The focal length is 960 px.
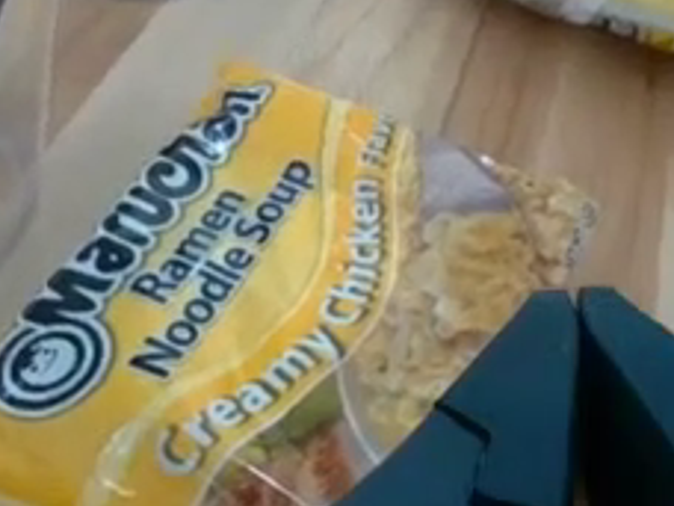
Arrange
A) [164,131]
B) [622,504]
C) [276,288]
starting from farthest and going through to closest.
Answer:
[164,131], [276,288], [622,504]

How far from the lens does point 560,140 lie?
1.014ft

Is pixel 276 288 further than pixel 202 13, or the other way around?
pixel 202 13

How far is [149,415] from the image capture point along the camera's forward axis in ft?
0.623

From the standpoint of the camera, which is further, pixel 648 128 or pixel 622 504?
pixel 648 128

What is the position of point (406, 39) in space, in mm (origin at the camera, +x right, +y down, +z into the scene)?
(24, -74, 327)

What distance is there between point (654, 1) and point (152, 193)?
18.9cm

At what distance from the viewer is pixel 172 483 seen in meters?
0.184

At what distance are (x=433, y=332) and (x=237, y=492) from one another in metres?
0.054

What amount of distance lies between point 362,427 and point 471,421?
0.391ft

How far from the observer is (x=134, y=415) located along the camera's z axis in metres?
0.190

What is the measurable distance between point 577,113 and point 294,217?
135mm

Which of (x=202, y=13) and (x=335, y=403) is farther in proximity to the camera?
(x=202, y=13)

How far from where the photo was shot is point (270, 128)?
0.243 meters

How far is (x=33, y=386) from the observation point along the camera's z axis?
19.5 cm

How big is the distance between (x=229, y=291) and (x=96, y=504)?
5.1cm

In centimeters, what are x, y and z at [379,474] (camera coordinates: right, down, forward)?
(0.3, 1.5, 6.5)

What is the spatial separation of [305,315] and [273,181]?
0.040 meters

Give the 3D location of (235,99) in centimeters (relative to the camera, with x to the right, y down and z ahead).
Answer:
(-2.5, -3.9, 24.7)

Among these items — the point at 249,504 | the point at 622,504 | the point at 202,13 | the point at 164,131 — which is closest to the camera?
the point at 622,504

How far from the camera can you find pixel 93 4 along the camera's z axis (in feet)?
1.020

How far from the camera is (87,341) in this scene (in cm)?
20.0

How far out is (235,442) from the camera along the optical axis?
0.187 m
